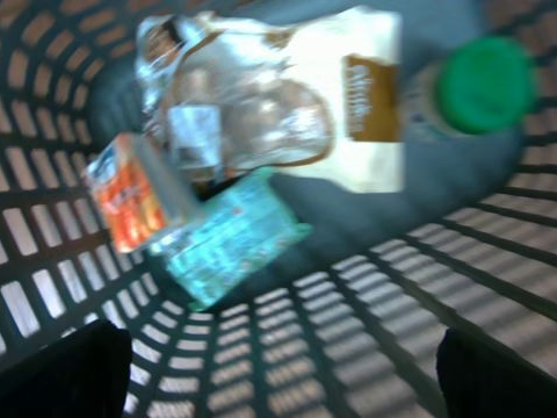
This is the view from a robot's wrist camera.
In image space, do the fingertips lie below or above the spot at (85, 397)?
Above
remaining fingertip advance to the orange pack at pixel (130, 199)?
Roughly 16.7 cm
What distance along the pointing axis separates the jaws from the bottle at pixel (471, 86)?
Roughly 20.8 cm
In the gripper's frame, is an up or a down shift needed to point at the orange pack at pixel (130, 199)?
Down
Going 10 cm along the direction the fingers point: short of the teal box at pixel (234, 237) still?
Yep
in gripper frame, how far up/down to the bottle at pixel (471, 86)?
Up by 3.4 cm
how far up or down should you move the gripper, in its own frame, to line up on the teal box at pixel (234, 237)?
Down by 8.8 cm
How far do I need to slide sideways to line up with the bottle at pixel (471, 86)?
Right by 13.6 cm
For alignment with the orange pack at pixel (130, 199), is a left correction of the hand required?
Yep
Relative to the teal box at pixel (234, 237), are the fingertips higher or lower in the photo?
Lower
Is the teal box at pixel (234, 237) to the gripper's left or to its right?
Left
